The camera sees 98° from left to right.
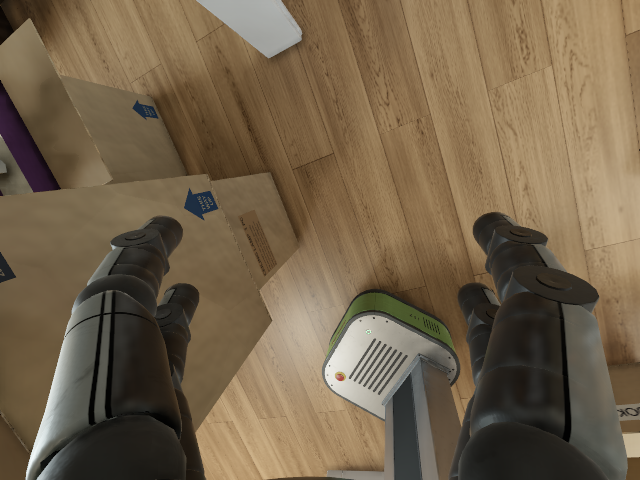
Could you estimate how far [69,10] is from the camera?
4.028 ft

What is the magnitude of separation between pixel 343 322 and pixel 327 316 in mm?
192

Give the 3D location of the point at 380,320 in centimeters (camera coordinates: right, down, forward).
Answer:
(22.6, 30.1, 104.3)

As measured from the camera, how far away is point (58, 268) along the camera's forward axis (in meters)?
0.398

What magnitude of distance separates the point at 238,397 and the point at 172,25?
1914 millimetres

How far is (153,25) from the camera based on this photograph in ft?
3.821

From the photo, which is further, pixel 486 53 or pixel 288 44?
pixel 288 44

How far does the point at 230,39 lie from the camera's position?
43.80 inches

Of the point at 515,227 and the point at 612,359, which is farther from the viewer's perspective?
the point at 612,359

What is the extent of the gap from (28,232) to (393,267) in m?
1.124

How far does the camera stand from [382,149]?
110.3 cm

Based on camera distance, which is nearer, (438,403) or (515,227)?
(515,227)

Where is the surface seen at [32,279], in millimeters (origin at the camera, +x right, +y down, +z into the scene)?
(-380, 52, 369)

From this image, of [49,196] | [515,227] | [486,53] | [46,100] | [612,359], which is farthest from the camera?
[612,359]

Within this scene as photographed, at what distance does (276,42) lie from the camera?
1.001 metres

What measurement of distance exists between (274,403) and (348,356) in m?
0.802

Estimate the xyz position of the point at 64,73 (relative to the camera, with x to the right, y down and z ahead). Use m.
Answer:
(-1.211, -0.789, 1.322)

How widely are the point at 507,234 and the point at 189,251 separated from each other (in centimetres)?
65.0

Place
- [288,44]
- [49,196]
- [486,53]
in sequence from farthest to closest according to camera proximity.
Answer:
1. [288,44]
2. [486,53]
3. [49,196]

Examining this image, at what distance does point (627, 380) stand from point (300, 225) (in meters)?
1.414

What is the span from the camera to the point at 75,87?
93.9 cm

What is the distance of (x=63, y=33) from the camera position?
1265mm

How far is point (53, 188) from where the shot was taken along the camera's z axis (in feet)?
2.684
